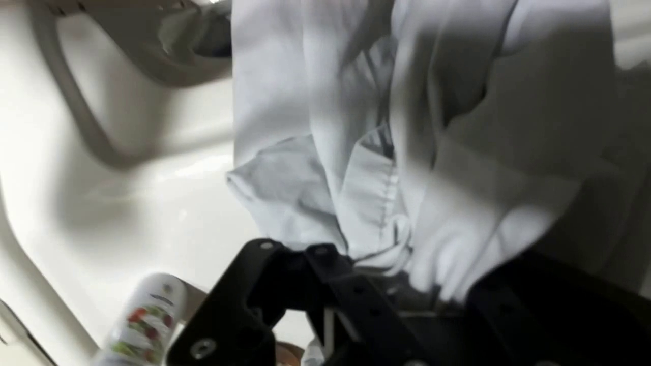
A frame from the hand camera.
Prompt: What's the distance from my viewpoint to the spot at (x=58, y=108)? Tell me briefly.
Response: Looks like 28.1 centimeters.

Prompt: What's the spatial distance between the spot at (x=58, y=108) and the spot at (x=147, y=59)? Tell me briefly.
Response: Close to 7.5 centimeters.

Prompt: For this image, determine the depth of the spot at (x=139, y=135). Tell me briefly.
Response: That's 28.6 centimeters.

Prompt: Let me know the depth of the spot at (x=74, y=296). Tell me briefly.
Response: It's about 29.9 centimeters away.

Prompt: How far apart are the spot at (x=89, y=243) and the spot at (x=74, y=296) in real space, point to point? Tell me briefly.
Response: It comes to 5.5 centimeters.

